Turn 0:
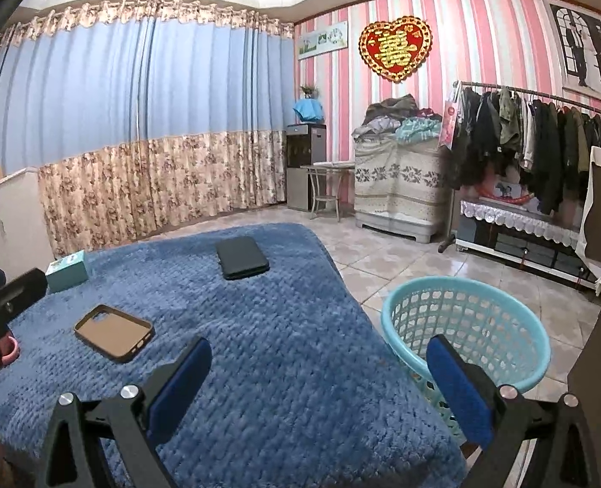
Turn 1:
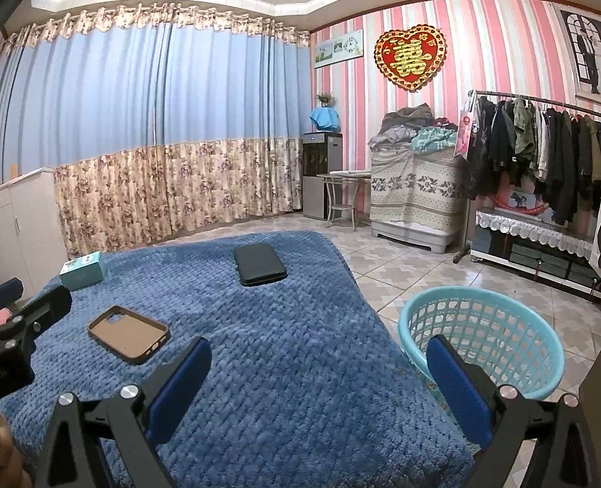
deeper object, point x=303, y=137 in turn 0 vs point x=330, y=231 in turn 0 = point x=303, y=137 in turn 0
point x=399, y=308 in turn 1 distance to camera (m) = 1.22
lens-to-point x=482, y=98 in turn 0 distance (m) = 1.32
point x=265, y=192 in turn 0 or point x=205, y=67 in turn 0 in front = point x=205, y=67 in turn 0
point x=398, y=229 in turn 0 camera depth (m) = 2.11
